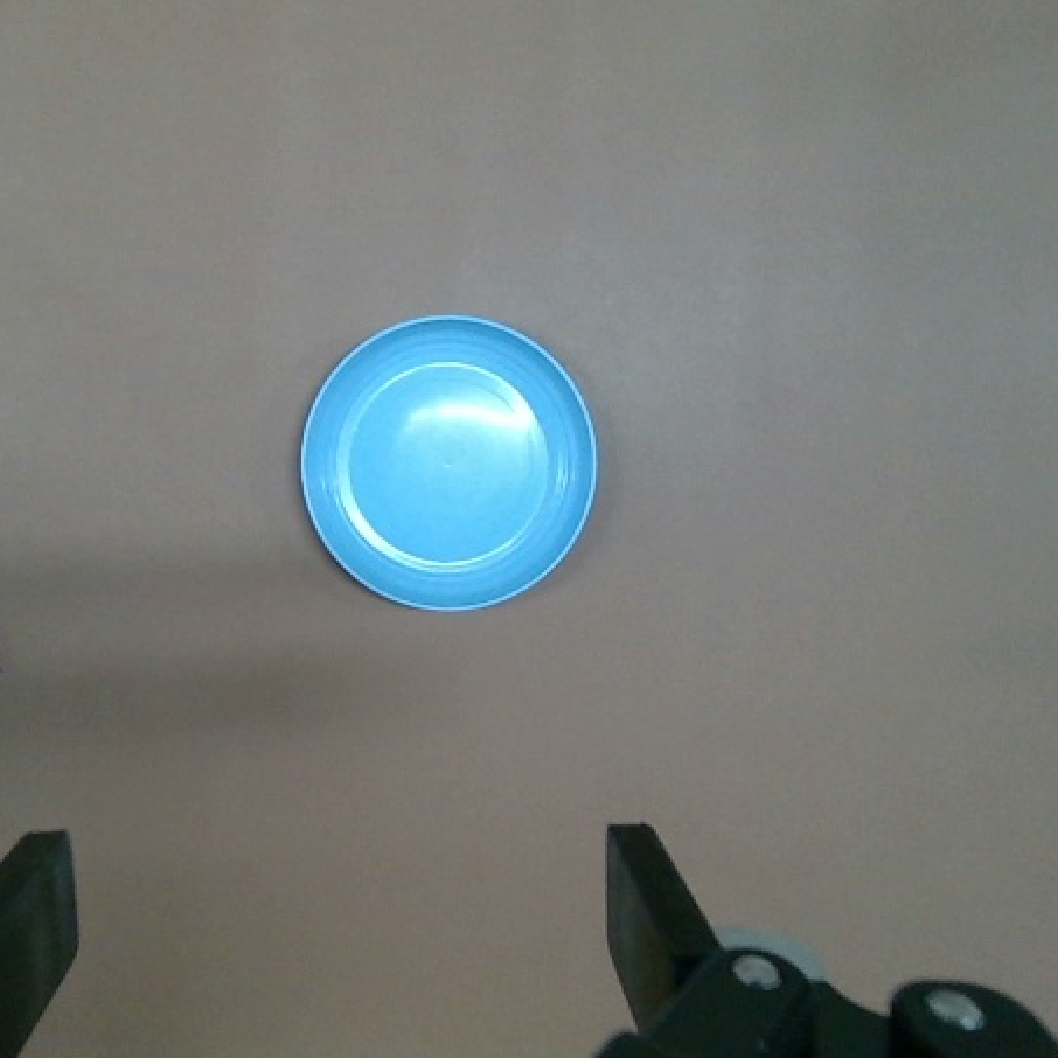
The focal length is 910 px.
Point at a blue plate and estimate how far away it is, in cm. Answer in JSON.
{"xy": [447, 435], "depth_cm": 61.9}
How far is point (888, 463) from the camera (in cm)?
62.1
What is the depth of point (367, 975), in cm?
65.3
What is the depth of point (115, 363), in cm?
62.2
